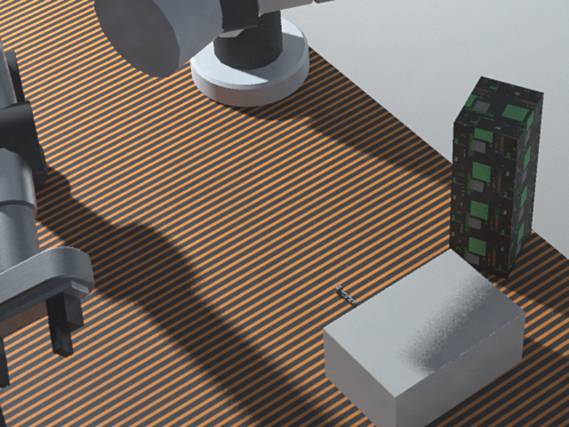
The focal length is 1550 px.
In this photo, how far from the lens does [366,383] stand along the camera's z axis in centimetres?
147.2

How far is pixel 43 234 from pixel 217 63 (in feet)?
0.998

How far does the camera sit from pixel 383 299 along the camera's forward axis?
1516mm

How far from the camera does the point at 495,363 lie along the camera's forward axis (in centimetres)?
151.8

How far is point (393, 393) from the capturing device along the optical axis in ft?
4.710

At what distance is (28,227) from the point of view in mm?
1276

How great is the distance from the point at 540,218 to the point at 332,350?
85.7 cm

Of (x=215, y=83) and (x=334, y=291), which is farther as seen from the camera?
(x=215, y=83)

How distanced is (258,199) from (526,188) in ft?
1.023

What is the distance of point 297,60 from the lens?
1838 mm

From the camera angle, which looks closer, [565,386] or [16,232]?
[16,232]

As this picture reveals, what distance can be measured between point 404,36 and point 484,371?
94.7cm

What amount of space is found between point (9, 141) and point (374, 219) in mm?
520

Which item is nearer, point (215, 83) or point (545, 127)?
point (215, 83)

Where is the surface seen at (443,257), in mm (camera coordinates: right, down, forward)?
(159, 44, 1551)

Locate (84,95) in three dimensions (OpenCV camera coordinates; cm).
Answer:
(-24.1, -14.2, 186.6)

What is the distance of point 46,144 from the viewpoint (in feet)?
5.935

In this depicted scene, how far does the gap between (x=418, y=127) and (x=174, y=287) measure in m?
0.905

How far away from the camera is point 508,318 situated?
149.1cm

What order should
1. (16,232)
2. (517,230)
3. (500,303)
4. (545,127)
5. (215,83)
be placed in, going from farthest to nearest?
(545,127), (215,83), (517,230), (500,303), (16,232)

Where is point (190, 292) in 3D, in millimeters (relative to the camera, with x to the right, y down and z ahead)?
(-99, 83, 1637)

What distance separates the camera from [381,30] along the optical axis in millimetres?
2411

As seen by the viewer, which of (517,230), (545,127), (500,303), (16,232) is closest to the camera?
(16,232)
